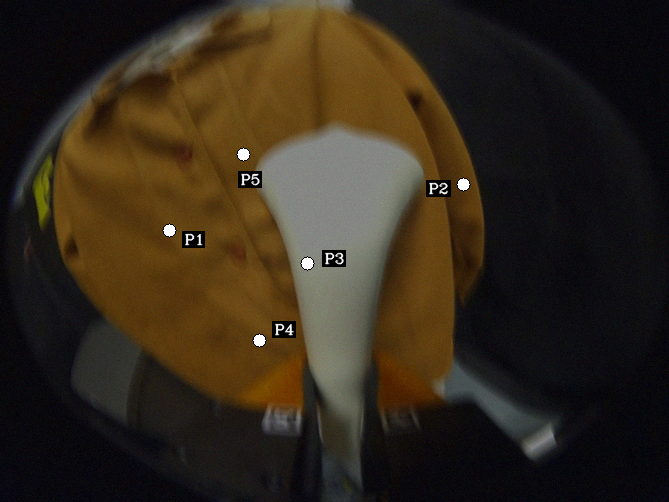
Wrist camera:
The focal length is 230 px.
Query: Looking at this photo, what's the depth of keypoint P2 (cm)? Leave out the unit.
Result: 19.4
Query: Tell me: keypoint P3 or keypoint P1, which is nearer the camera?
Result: keypoint P3
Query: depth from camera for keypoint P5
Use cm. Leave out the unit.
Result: 14.0
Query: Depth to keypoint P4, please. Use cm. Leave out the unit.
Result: 20.2
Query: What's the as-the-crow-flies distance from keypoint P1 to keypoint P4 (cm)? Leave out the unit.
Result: 14.6
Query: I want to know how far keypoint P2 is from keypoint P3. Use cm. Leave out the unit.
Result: 18.5
